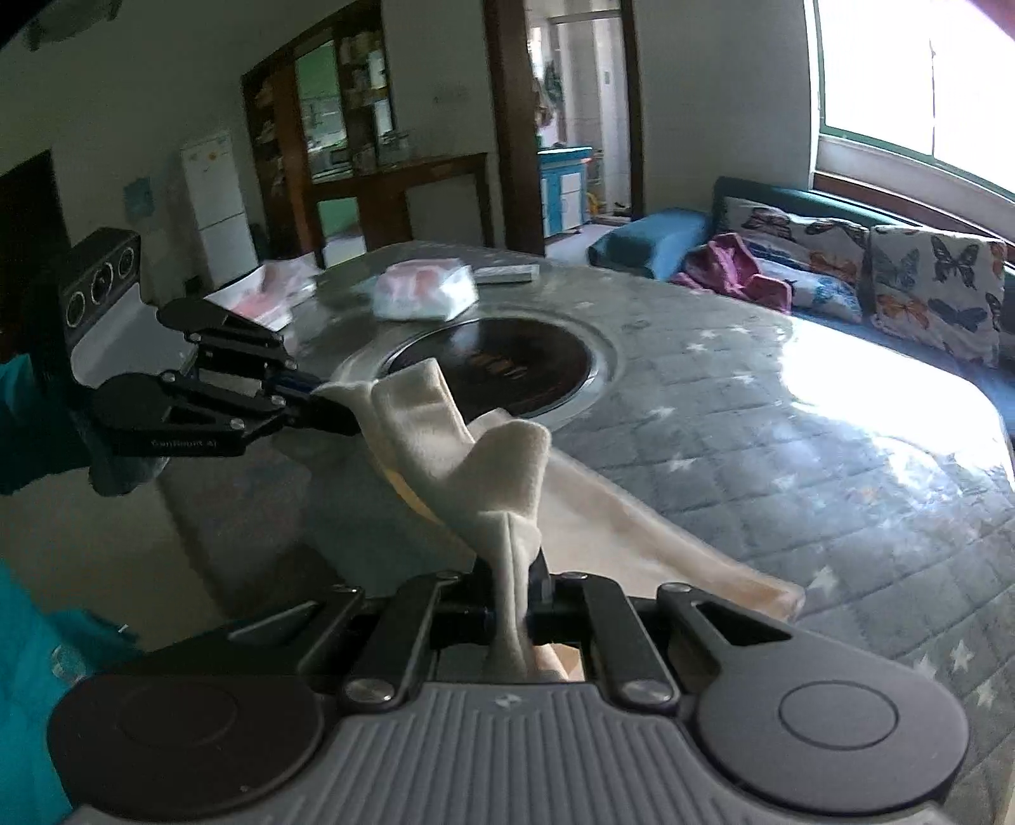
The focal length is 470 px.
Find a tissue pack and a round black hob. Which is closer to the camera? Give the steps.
Tissue pack: at (425, 289), depth: about 58.6 cm
Round black hob: at (508, 368), depth: about 50.6 cm
Compare the depths: 50.6 < 58.6
Closer to the camera: round black hob
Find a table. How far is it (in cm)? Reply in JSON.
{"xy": [793, 431], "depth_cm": 37.8}
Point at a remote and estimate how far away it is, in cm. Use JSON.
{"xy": [508, 274], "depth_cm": 71.3}
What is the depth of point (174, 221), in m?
3.294
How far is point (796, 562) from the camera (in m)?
0.269
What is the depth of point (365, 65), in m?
2.518
